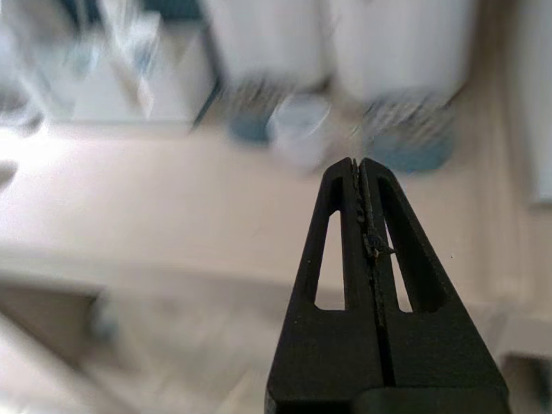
[request] Compared to the point at (489, 281), how much farther from the lens is the point at (170, 268) (metres)? Use a full sentence.
[reply] Relative to the point at (489, 281), the point at (170, 268) is further back by 0.117m.
[request] I want the one farther from the camera, the point at (67, 405) or the point at (514, 80). Use a full sentence.
[reply] Of the two, the point at (67, 405) and the point at (514, 80), the farther is the point at (67, 405).
[request] What's the depth of the point at (251, 221) in this frame (metres)? Use a full sentence.
[reply] Looking through the camera, the point at (251, 221) is about 0.572m away.
[request] how far away is the point at (511, 93) from the camera in this shot
(Unit: metres) Use a full sentence.
[reply] The z-distance from the camera to the point at (511, 93) is 0.601m.
[request] Tell me if the point at (524, 326) is beyond 0.21m from the camera.
[reply] yes
